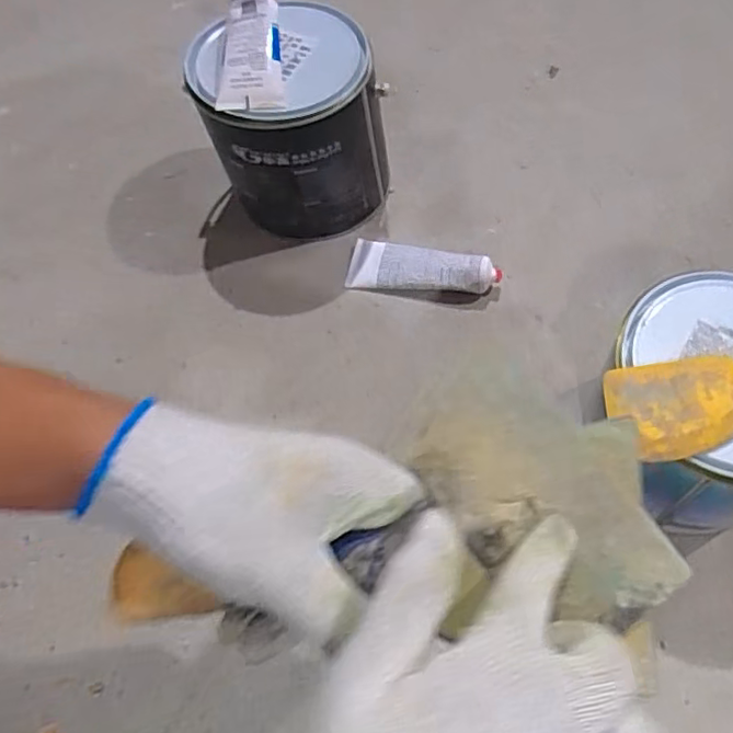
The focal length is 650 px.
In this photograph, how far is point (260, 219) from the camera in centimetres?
63.9

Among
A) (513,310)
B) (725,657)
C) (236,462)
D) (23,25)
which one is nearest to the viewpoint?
(236,462)

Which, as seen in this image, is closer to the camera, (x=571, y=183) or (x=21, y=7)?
(x=571, y=183)

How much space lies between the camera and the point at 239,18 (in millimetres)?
548

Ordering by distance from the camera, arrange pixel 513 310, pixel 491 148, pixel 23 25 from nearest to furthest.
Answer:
1. pixel 513 310
2. pixel 491 148
3. pixel 23 25

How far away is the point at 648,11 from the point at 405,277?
565 mm

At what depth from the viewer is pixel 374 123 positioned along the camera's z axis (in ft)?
1.97

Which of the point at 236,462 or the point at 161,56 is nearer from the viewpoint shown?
the point at 236,462

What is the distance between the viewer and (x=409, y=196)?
26.38 inches

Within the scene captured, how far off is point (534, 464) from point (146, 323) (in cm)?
43.2

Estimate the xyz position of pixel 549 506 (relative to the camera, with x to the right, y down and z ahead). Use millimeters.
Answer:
(86, 64, 302)

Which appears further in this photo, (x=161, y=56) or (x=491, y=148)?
(x=161, y=56)

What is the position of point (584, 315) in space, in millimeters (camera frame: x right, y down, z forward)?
(207, -49, 588)

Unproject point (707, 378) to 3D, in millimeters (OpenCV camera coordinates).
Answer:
(220, 9, 390)

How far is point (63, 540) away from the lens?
564mm

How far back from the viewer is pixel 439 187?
2.192ft

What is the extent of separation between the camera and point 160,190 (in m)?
0.70

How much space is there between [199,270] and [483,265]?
27.0cm

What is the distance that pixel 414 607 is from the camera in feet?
0.81

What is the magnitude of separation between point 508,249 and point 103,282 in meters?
0.38

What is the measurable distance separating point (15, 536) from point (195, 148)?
1.296 feet

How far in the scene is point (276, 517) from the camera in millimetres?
284

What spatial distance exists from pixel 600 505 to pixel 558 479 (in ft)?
0.07
